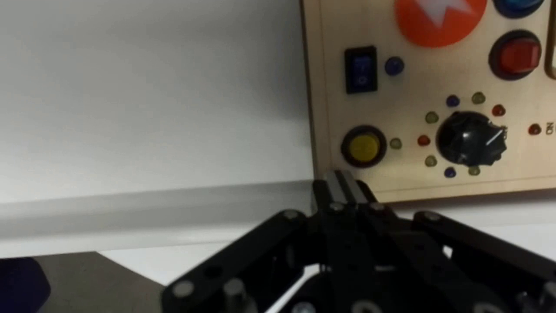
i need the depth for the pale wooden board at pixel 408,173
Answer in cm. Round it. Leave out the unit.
17
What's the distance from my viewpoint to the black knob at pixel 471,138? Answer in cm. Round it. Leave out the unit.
15
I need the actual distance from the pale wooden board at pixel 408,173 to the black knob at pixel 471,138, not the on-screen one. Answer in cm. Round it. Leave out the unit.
3
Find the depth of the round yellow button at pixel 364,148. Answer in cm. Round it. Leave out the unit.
16
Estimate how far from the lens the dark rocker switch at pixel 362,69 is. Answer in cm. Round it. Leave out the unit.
15
